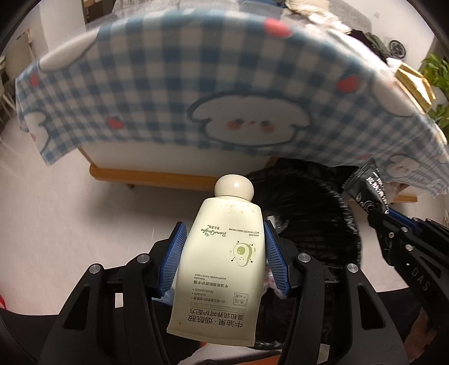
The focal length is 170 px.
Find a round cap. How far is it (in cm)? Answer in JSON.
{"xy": [231, 185], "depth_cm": 11.7}
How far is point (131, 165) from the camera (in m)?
0.321
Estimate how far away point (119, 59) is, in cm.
9.5
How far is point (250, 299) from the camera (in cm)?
7.9
